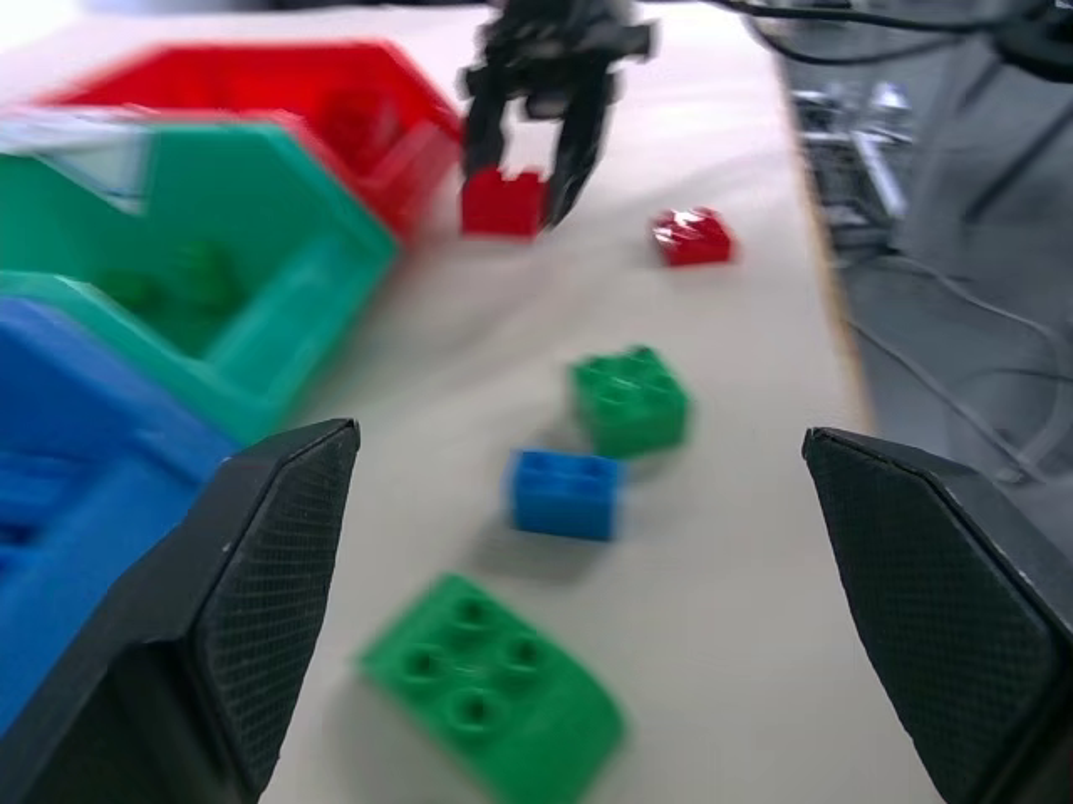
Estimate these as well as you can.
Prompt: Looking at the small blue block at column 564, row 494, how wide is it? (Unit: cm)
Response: Approx. 3.0 centimeters

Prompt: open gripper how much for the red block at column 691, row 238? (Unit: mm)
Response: Approx. 34 millimeters

